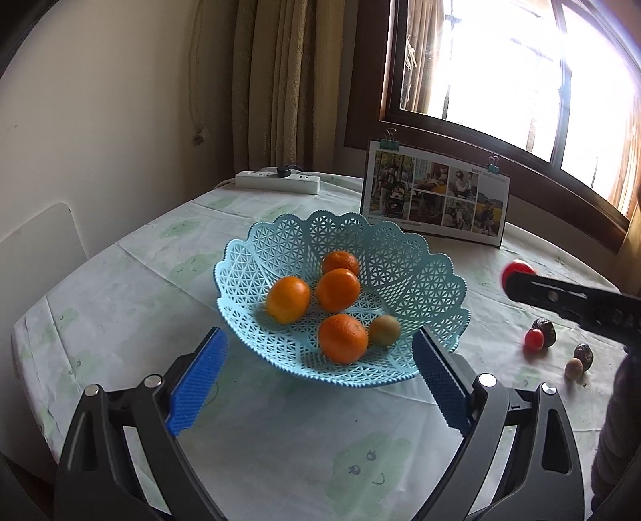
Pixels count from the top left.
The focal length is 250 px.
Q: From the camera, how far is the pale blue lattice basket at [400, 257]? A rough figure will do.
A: 265 mm
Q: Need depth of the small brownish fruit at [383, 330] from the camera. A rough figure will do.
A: 189 mm
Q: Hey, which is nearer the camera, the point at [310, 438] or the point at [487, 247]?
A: the point at [310, 438]
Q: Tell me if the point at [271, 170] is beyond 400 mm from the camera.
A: yes
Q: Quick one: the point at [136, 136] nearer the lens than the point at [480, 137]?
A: yes
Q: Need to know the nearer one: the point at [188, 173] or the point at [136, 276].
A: the point at [136, 276]
